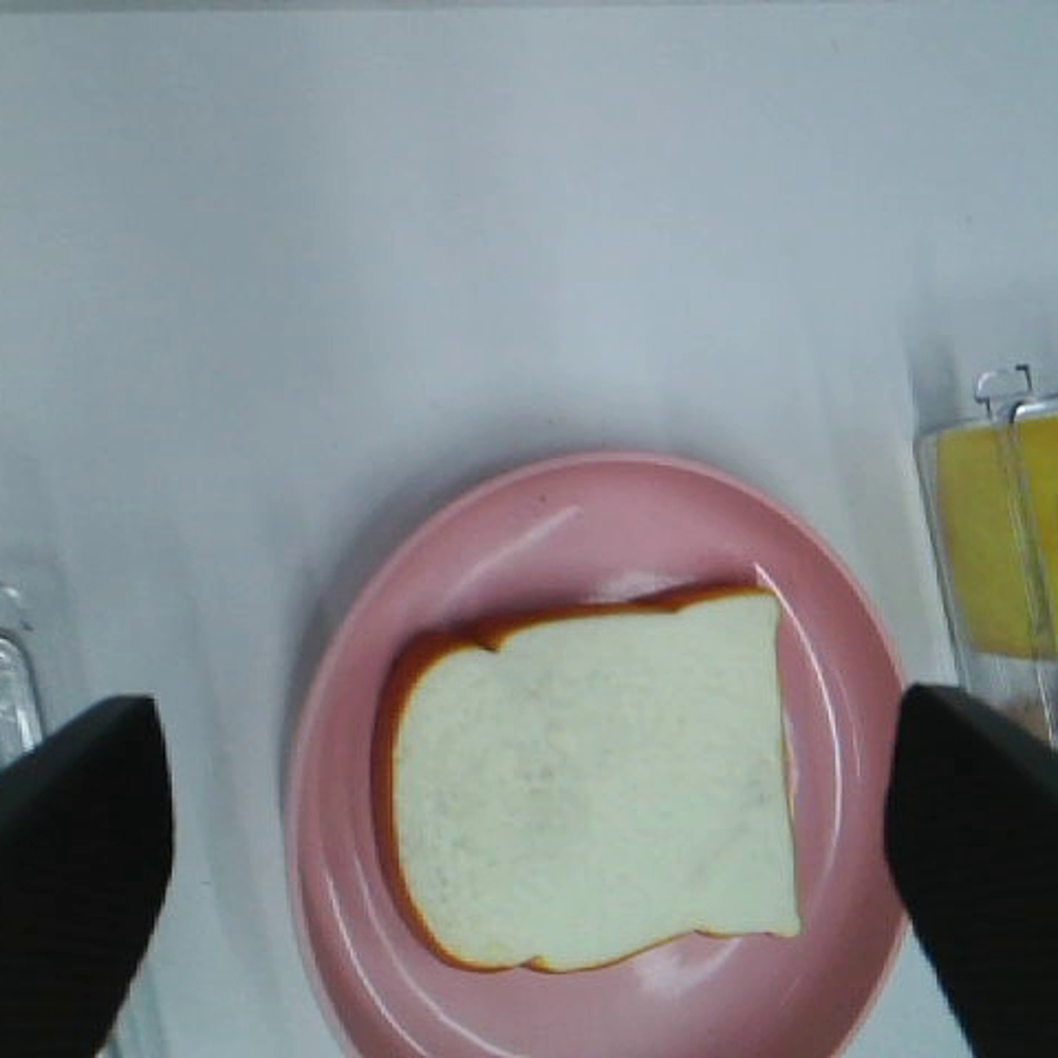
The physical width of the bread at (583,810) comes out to 12.7cm.
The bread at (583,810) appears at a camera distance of 32.3cm.
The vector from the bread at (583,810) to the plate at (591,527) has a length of 8.6cm.
